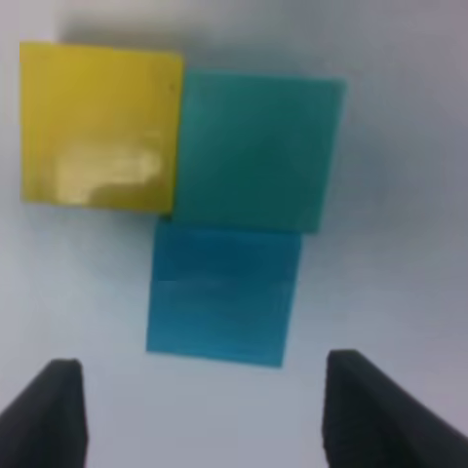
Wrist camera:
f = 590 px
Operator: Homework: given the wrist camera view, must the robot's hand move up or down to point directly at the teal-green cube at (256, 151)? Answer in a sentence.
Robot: Move the hand up.
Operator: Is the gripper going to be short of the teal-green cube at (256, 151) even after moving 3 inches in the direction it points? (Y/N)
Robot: N
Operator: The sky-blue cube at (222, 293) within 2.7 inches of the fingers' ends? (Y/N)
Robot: Y
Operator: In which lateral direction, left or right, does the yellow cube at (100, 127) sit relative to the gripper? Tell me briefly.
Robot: Should be left.
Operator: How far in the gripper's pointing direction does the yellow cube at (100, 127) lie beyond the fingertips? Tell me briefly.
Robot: About 1.9 inches.
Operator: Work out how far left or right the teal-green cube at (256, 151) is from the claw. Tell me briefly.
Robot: Something like 0.7 inches to the right.
